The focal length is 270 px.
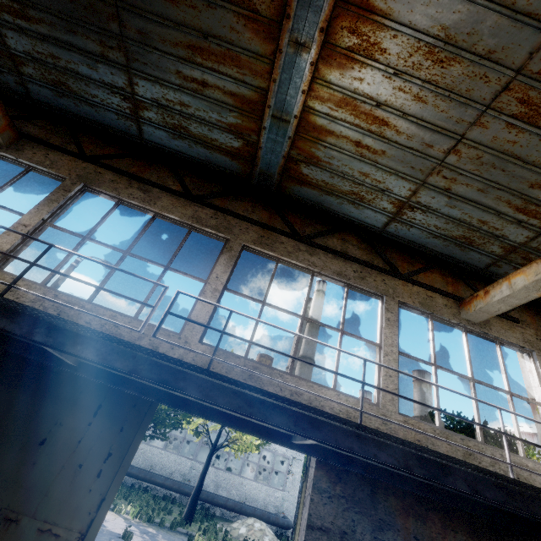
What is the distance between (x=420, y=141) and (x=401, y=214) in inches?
76.2

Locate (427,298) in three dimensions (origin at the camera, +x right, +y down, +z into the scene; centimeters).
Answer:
(404, 73, 697)

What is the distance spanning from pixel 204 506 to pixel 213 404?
25013mm

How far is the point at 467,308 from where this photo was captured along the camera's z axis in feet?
22.3

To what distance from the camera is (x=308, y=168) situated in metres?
6.89

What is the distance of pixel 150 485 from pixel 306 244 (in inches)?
963

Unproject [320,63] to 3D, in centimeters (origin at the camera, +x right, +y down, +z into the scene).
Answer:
(95, -392, 512)

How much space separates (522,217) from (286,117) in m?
5.90

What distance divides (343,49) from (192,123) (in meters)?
3.80

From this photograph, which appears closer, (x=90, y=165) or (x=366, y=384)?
(x=366, y=384)

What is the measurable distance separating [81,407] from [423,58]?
8.23 m

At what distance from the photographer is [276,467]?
30078 mm

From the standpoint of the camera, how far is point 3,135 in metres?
6.35

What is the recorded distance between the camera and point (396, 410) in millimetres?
5273

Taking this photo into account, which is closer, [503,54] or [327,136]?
[503,54]

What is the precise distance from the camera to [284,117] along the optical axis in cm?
608

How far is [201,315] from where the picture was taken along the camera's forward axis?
541 centimetres

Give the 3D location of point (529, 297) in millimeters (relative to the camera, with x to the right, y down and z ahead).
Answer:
(5515, 585, 5758)

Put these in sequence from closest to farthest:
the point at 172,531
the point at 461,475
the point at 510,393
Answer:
the point at 461,475 < the point at 510,393 < the point at 172,531

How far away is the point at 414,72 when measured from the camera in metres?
4.82

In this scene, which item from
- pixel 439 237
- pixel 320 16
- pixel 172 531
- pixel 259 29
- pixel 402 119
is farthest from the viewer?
pixel 172 531

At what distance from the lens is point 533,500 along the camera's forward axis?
8.82 ft

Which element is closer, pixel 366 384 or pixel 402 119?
pixel 366 384
